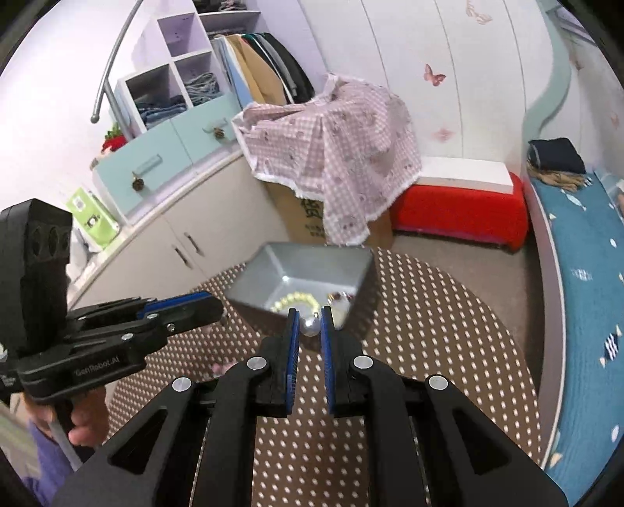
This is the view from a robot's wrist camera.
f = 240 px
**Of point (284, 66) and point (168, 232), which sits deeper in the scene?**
Point (284, 66) is more distant.

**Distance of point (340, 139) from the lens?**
Point (340, 139) sits about 752 millimetres away.

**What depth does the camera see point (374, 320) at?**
I'd estimate 249 millimetres.

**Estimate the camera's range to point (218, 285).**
Somewhere near 391 millimetres.

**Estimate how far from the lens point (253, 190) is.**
Close to 1064 millimetres.

